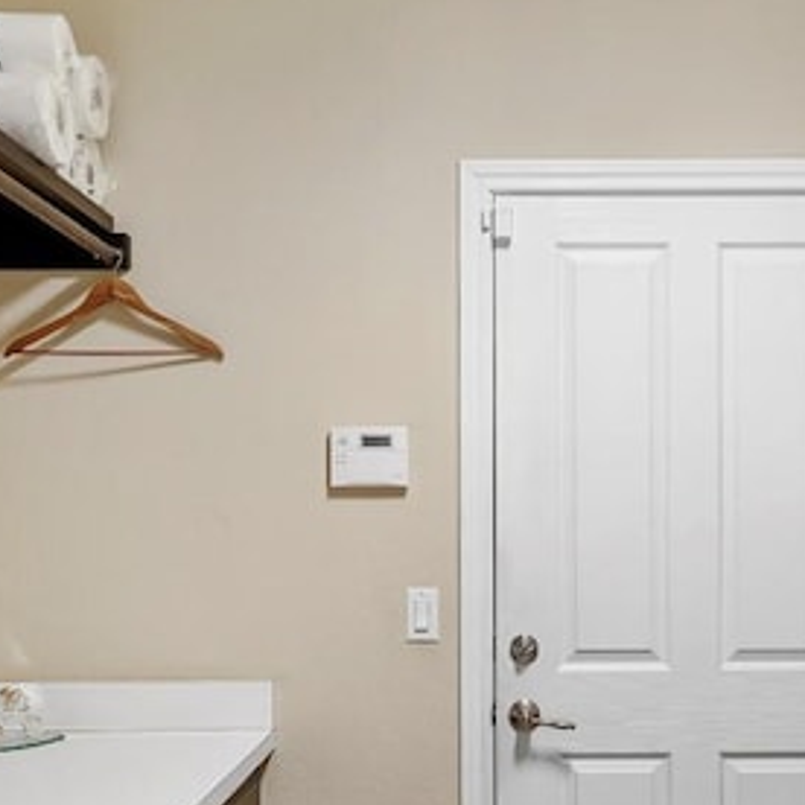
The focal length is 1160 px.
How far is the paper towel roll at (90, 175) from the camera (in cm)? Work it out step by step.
Opposite edges: (71, 156), (115, 188)
Actual span ≈ 10.9 cm
Span in pixels = √((115 − 71)² + (188 − 156)²) = 54 px
Distance = focal length × actual span / span in pixels = 1160 × 10.9 / 54 = 234.1 cm
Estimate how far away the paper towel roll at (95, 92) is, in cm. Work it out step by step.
Opposite edges: (92, 54), (92, 140)
Actual span ≈ 16.8 cm
Span in pixels = 140 − 54 = 86 px
Distance = focal length × actual span / span in pixels = 1160 × 16.8 / 86 = 226.6 cm
